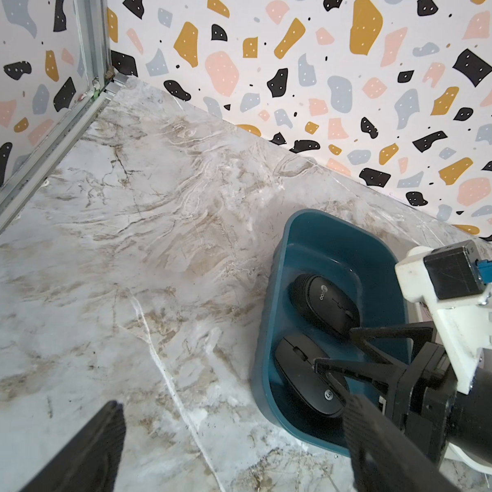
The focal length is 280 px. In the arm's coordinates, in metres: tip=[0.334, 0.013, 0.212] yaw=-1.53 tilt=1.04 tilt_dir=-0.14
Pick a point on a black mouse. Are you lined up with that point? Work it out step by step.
Black mouse: at (298, 351)
Where the gripper would land, going straight down: (167, 426)
Offset right in the image ≈ 0.134 m
Offset up in the image ≈ 0.068 m
Image right, in the arm's axes = (cos(yaw), sin(yaw)) = (cos(-1.53), sin(-1.53)) = (0.041, -0.999)
Image up, in the arm's axes = (-sin(yaw), cos(yaw)) = (0.999, 0.041)
Move = offset right · image right + offset up · image up = 0.134 · (0.041, -0.999) + 0.068 · (0.999, 0.041) = (0.073, -0.131) m
New position = tip + move = (0.334, 0.013) + (0.073, -0.131) = (0.407, -0.118) m
Distance to move = √(0.073² + (-0.131)²) = 0.150 m
Lined up (within 0.02 m)? 0.150 ≥ 0.02, so no
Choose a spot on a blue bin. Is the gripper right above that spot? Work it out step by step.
Blue bin: at (329, 248)
Where the gripper would land, going straight down: (167, 426)
Offset right in the image ≈ 0.197 m
Offset up in the image ≈ 0.202 m
Image right, in the arm's axes = (cos(yaw), sin(yaw)) = (cos(-1.53), sin(-1.53)) = (0.041, -0.999)
Image up, in the arm's axes = (-sin(yaw), cos(yaw)) = (0.999, 0.041)
Move = offset right · image right + offset up · image up = 0.197 · (0.041, -0.999) + 0.202 · (0.999, 0.041) = (0.210, -0.189) m
New position = tip + move = (0.334, 0.013) + (0.210, -0.189) = (0.544, -0.176) m
Distance to move = √(0.210² + (-0.189)²) = 0.283 m
Lined up (within 0.02 m)? 0.283 ≥ 0.02, so no
